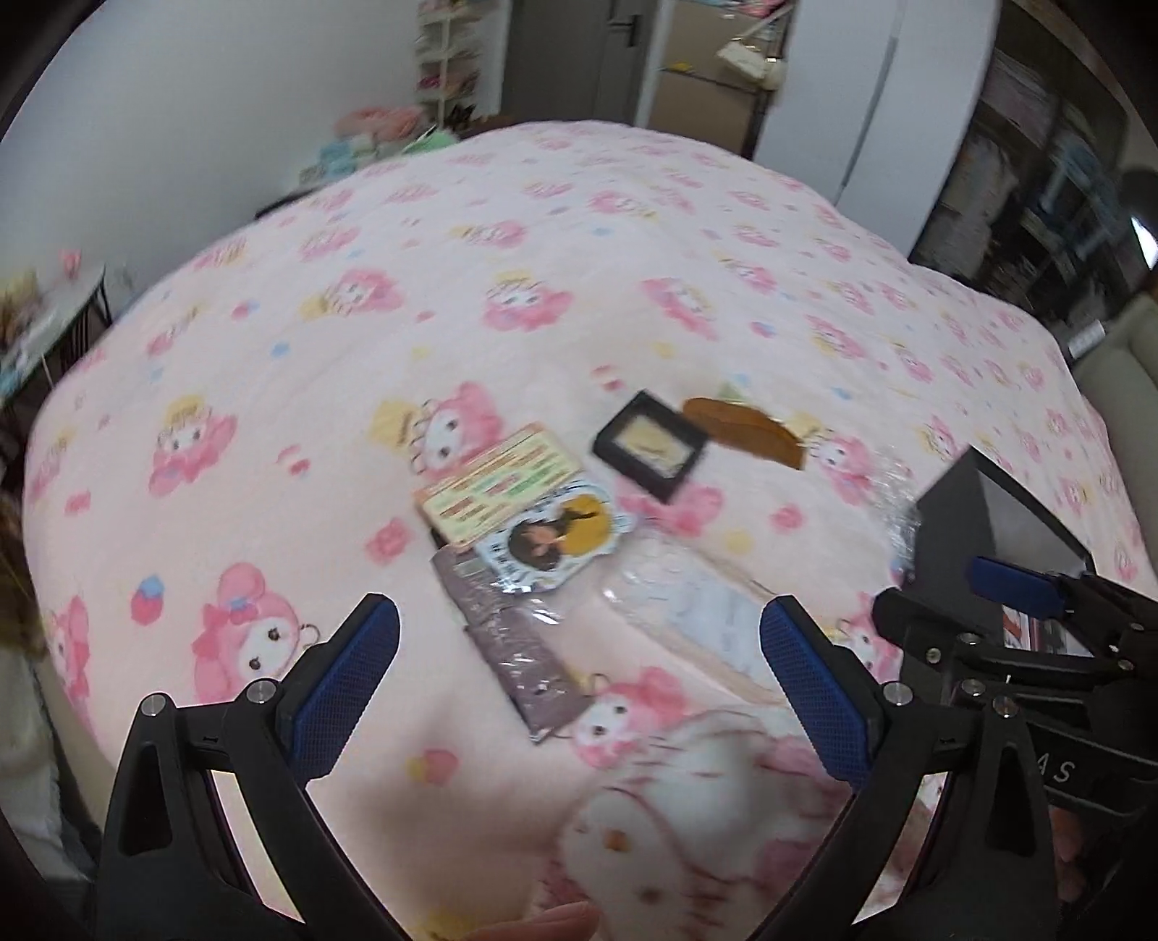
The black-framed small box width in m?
About 0.074 metres
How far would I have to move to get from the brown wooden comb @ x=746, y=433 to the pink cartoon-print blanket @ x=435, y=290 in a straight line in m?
About 0.330 metres
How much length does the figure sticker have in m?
About 0.093 metres
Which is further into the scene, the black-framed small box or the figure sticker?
The black-framed small box
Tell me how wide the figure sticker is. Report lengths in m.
About 0.053 metres
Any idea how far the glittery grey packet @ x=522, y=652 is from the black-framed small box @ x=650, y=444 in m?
About 0.186 metres
